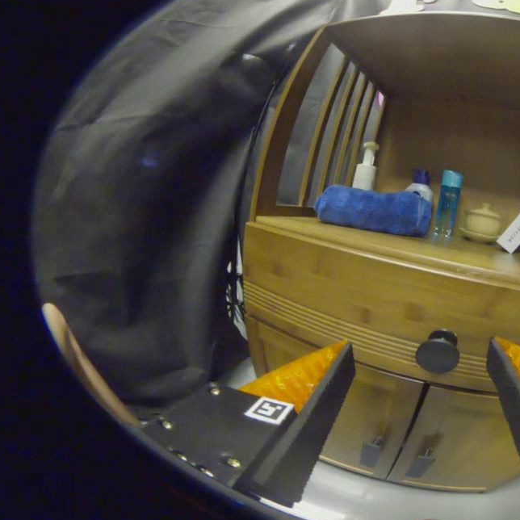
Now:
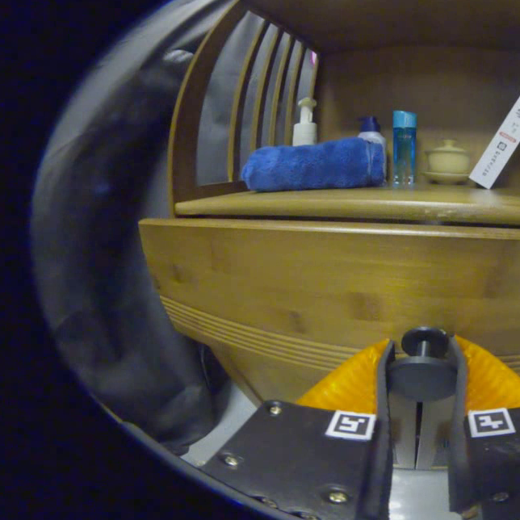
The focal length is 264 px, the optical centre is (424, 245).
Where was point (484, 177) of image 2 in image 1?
[509, 243]
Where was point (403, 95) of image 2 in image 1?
[453, 150]
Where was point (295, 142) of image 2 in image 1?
[358, 182]
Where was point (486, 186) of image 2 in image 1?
[509, 251]
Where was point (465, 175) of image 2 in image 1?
[494, 238]
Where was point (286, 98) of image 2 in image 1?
[354, 136]
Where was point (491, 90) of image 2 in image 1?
out of view
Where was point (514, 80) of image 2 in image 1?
out of view
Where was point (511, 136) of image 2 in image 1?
out of view
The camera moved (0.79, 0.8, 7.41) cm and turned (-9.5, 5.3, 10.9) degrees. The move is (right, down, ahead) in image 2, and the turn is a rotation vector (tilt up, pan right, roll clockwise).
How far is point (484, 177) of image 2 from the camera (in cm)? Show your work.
Match in image 1: (509, 243)
Lens distortion: too large to triangulate
Depth by eye ≈ 33.8 cm
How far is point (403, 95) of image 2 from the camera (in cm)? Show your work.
Match in image 1: (453, 150)
Lens distortion: too large to triangulate
Depth by eye ≈ 44.4 cm
